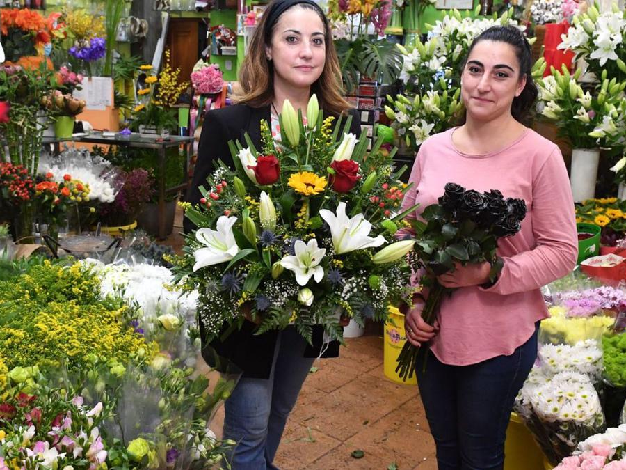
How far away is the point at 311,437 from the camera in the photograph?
3.46m

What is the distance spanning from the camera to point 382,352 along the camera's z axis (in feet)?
14.9

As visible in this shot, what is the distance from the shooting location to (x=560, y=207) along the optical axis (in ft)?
6.72

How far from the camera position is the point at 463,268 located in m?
2.04

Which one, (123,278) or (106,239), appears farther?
(106,239)

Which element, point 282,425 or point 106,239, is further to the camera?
point 106,239

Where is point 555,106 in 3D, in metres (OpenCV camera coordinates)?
(1.21, -0.64, 3.92)

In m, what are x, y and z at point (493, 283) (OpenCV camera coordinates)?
(0.47, 0.13, 2.06)

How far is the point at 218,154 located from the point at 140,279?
32.0 inches

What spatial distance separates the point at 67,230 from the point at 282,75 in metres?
2.34

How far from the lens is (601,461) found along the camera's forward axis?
171cm

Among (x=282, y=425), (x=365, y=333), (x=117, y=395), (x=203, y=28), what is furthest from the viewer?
(x=203, y=28)

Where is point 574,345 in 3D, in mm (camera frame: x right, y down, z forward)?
(896, 377, 2683)

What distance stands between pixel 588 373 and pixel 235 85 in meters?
1.48

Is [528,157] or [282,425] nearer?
[528,157]

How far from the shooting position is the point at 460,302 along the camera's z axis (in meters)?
2.12

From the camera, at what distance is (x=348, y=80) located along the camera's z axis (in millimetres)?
4870

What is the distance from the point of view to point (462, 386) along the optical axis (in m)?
2.16

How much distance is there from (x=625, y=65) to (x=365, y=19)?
63.8 inches

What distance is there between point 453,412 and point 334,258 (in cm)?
72

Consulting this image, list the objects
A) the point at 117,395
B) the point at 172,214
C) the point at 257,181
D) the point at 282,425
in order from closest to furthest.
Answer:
the point at 117,395
the point at 257,181
the point at 282,425
the point at 172,214

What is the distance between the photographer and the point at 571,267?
6.90ft

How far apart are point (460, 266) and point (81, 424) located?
41.3 inches
